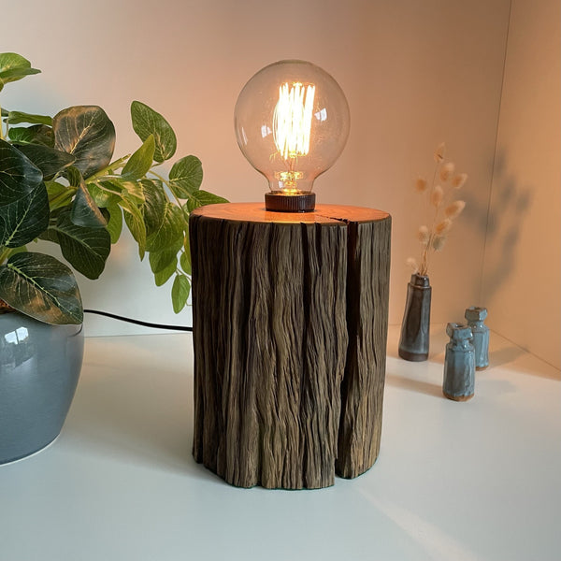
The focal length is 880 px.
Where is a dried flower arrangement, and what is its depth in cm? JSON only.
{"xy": [438, 208], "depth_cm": 102.7}
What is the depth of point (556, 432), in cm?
79.5
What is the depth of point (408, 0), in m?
0.965
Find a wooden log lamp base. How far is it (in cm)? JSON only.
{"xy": [290, 343], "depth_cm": 68.3}
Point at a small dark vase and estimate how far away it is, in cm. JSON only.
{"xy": [416, 320], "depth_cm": 94.4}
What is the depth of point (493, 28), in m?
0.993
